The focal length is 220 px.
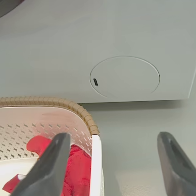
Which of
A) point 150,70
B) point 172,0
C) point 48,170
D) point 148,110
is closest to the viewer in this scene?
point 48,170

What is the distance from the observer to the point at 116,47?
31.5 cm

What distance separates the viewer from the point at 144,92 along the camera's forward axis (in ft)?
1.25

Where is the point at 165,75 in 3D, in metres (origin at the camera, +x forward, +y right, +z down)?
(0.349, 0.103, -0.035)

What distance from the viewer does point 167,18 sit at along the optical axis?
0.914 ft

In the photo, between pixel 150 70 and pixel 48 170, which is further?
pixel 150 70

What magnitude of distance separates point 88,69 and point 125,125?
146 mm

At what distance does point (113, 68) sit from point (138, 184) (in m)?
0.19

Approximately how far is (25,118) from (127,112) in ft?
0.67

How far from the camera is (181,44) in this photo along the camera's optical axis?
30.4cm

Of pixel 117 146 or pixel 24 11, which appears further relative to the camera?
pixel 117 146

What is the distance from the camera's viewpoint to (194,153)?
0.37 m

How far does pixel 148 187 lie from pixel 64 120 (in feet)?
0.58

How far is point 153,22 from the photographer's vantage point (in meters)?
0.28

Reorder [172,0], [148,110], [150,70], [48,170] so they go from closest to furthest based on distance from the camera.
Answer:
[48,170]
[172,0]
[150,70]
[148,110]

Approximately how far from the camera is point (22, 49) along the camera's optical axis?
0.33 m

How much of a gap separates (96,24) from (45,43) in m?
0.07

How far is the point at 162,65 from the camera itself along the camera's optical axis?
335 mm

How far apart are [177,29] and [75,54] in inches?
5.46

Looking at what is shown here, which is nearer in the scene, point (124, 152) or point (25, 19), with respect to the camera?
point (25, 19)

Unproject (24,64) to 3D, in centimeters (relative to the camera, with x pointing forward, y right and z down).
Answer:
(34.7, -10.6, -4.6)

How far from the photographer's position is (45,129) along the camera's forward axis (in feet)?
1.11

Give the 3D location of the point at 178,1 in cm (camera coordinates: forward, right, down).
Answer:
(26.2, 9.0, -10.7)
